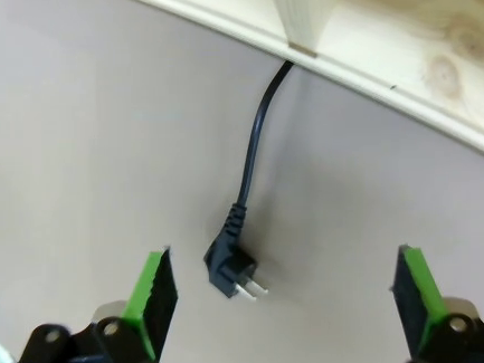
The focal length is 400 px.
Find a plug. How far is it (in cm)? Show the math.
Position in the image: (230, 266)
Opposite edges: (204, 261), (245, 251)
Size in the image = √((245 − 204)² + (261 − 251)²) = 42 px
True size ≈ 3.2 cm
Depth = focal length × true size / size in the image = 400 × 3.2 / 42 = 30.5 cm
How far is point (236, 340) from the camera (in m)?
0.312
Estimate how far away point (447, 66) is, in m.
0.229
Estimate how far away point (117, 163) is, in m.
0.329
